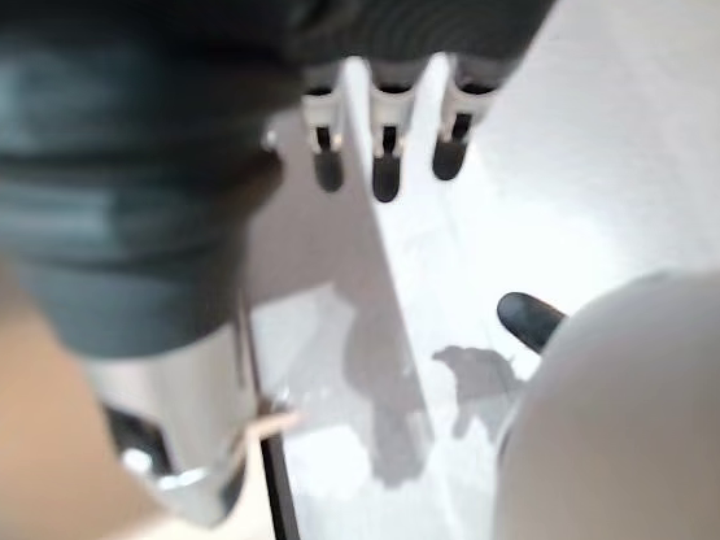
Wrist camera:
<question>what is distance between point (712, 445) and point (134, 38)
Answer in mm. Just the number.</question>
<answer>151</answer>
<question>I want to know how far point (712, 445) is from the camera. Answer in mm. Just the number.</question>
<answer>110</answer>
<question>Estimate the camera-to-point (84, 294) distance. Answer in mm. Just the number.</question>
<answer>60</answer>
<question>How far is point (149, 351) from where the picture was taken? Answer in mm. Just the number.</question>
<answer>68</answer>
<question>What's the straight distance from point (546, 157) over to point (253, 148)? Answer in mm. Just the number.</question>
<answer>632</answer>
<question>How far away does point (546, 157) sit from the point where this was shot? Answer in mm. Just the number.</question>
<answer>611</answer>
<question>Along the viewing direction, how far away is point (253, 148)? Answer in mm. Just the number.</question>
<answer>61</answer>
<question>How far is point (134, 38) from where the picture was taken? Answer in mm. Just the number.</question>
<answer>44</answer>
